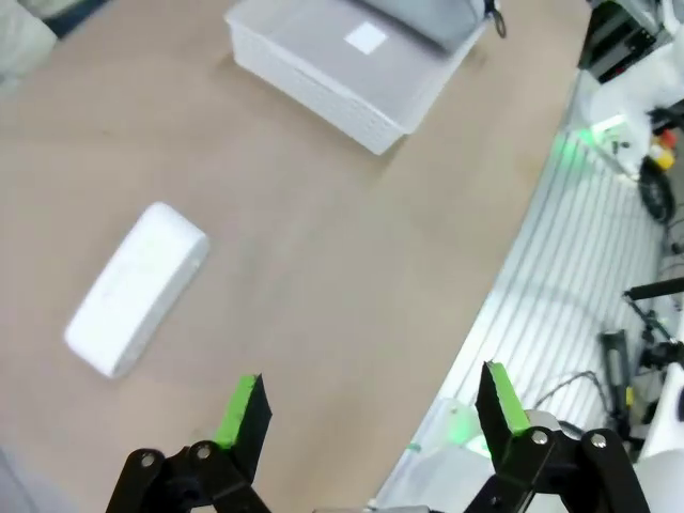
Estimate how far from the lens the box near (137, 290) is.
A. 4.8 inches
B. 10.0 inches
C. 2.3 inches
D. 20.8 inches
B
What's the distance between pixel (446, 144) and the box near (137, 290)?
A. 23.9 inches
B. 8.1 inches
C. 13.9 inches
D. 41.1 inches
C
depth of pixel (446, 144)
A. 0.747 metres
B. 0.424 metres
B
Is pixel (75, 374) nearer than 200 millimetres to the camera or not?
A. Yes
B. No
B
